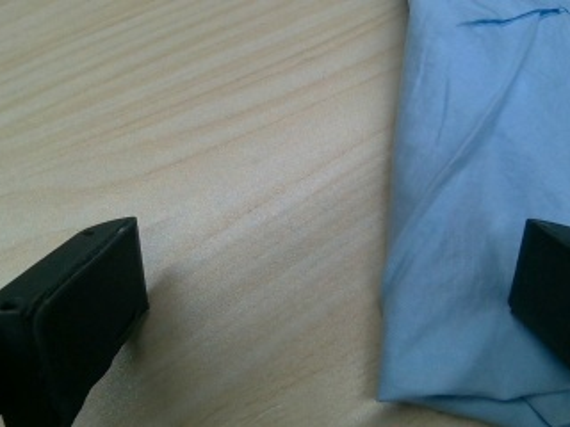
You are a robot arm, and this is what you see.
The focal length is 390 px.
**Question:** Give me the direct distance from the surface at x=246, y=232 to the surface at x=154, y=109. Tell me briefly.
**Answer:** Around 2.1 inches, point to point.

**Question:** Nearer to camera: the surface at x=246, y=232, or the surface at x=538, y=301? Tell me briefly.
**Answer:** The surface at x=538, y=301, it seems.

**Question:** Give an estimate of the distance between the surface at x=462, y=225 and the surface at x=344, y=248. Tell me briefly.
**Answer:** The distance is about 1.2 inches.

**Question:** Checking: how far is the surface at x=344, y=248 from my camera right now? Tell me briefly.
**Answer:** About 4.1 inches from the camera.

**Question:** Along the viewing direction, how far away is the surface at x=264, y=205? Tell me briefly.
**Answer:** About 4.4 inches from the camera.

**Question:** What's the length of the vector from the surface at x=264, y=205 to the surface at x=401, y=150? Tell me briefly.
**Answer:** Close to 1.6 inches.

